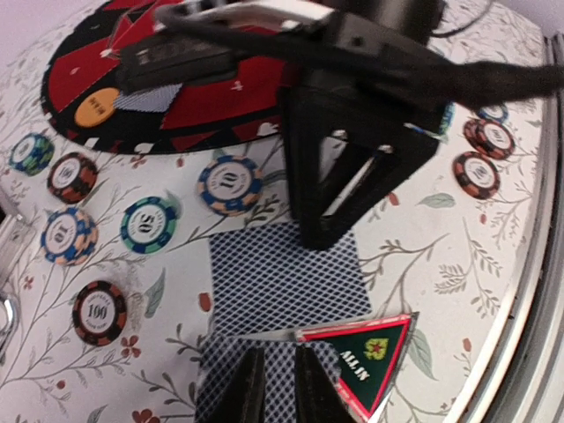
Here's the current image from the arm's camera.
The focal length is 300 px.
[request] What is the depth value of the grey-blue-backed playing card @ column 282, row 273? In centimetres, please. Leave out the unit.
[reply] 16.7
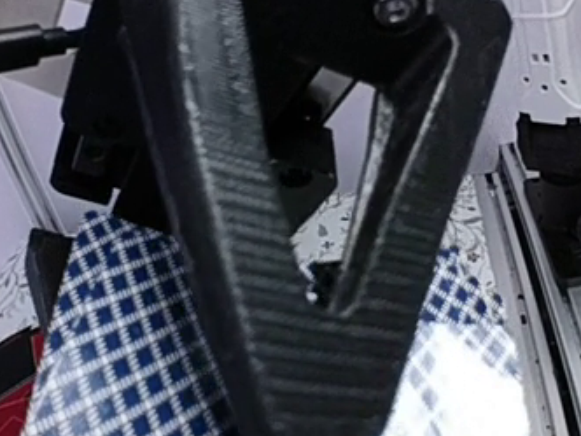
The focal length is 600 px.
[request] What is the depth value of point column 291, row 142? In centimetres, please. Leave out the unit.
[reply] 13.7
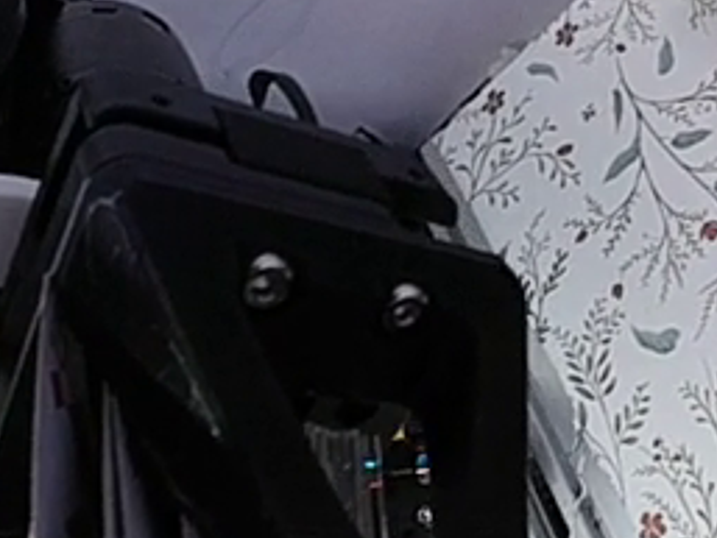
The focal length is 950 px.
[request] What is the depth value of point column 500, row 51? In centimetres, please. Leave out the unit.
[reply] 66.3
